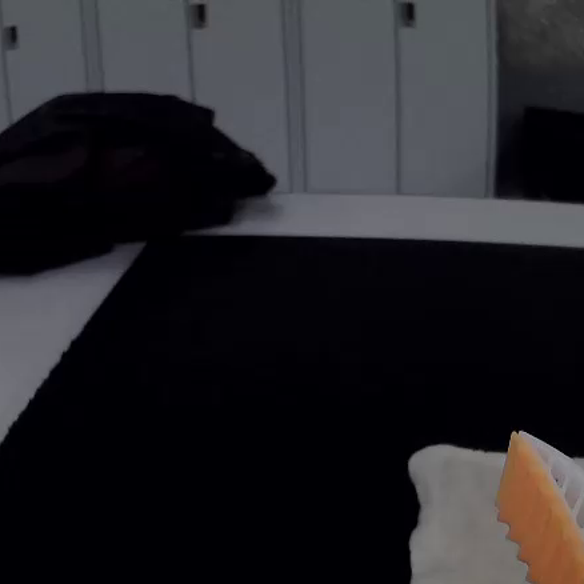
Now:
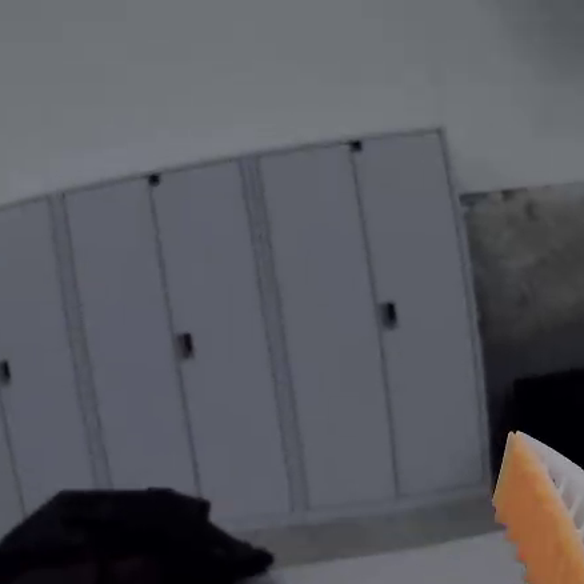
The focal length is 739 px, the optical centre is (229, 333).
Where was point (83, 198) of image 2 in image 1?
out of view
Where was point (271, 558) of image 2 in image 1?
[272, 180]
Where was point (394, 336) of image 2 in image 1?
[409, 34]
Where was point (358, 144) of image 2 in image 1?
out of view
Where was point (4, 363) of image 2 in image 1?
[12, 27]
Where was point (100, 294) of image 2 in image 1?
out of view
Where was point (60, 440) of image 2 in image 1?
hidden
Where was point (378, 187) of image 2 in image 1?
out of view
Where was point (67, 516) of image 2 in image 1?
[62, 114]
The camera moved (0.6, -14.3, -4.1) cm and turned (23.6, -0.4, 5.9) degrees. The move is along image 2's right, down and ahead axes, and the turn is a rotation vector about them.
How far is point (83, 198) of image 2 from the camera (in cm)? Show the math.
Match in image 1: out of view, so can't triangulate
Depth ≈ 362.7 cm
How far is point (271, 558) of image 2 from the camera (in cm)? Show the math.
Match in image 1: (272, 180)
Lens distortion: too large to triangulate
Depth ≈ 114.8 cm
